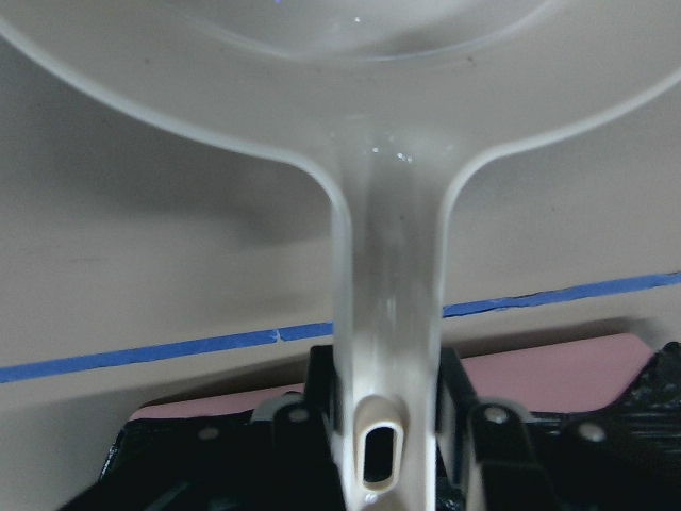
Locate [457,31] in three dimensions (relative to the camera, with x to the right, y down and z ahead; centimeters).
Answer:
(3.7, -7.3, 16.2)

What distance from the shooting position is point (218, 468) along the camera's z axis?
0.094 metres

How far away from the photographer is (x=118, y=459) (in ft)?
0.714

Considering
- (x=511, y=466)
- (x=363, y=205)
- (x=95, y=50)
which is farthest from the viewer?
(x=363, y=205)

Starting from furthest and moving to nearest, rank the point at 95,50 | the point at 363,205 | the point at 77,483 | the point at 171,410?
the point at 77,483
the point at 171,410
the point at 363,205
the point at 95,50

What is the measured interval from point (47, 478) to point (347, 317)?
0.208m

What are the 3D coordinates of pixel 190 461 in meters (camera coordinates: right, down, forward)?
(-0.030, 0.040, 0.094)

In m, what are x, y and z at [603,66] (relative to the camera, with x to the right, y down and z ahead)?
(0.074, -0.054, 0.141)

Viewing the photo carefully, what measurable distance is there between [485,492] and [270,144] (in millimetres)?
95

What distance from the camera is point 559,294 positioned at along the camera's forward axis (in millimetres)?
251

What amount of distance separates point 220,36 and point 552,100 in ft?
0.331

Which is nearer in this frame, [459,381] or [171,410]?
[459,381]

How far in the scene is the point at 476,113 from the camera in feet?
0.474

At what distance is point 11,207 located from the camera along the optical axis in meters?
0.175

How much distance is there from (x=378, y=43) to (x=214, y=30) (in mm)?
52

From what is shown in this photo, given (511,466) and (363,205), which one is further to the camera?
(363,205)

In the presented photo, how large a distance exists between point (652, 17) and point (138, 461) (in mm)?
173

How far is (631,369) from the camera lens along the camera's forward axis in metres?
0.257

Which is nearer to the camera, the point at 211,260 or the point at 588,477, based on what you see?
the point at 588,477

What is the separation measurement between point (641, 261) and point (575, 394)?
0.248 feet

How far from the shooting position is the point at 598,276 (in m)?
0.250

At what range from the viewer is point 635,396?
0.243 m

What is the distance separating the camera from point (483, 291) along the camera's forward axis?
23.9 centimetres
